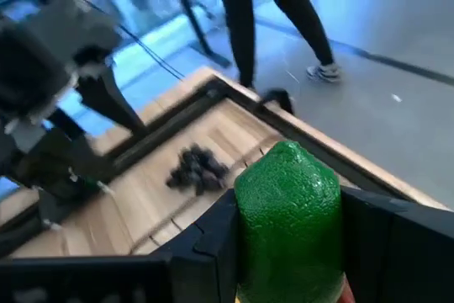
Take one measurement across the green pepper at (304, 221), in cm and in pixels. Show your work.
Actual size ≈ 3.3 cm
Edge pixels: (239, 223), (341, 220)
Apparent size = √((341 − 239)² + (223 − 220)²) = 102 px
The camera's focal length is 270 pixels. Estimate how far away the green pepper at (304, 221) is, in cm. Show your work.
Depth = focal length × actual size / apparent size = 270 × 3.3 / 102 = 8.7 cm
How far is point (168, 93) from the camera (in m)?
0.695
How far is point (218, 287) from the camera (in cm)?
6.6
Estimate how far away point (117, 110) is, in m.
0.312
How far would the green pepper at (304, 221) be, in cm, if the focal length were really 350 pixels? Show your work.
Depth = focal length × actual size / apparent size = 350 × 3.3 / 102 = 11.3 cm
